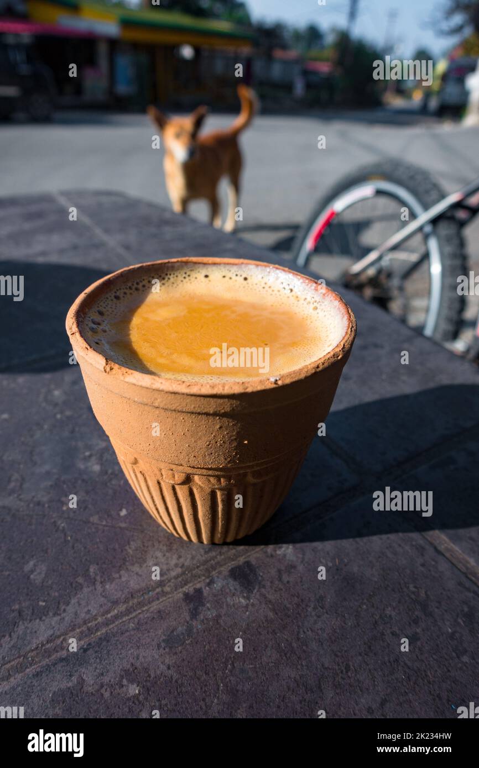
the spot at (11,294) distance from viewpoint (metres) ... 1.48
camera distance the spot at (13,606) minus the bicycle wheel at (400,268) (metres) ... -1.12
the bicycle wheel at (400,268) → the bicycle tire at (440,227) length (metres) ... 0.24
